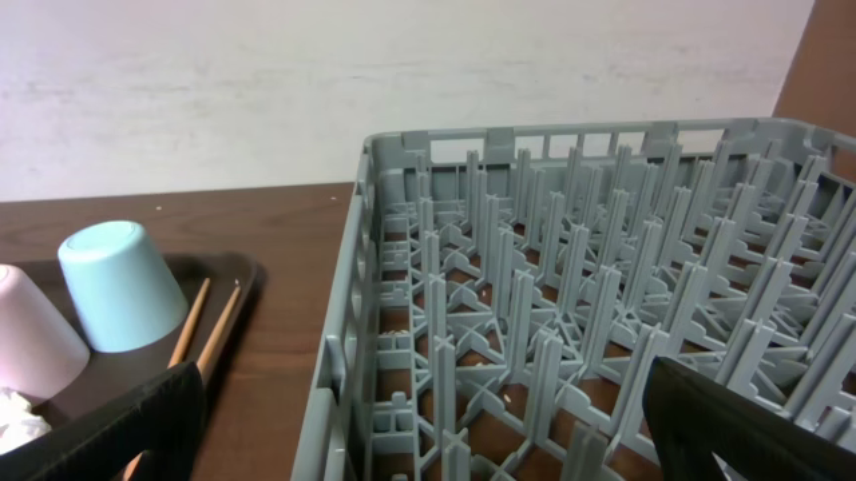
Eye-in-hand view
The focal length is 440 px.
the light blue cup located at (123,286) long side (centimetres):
9.8
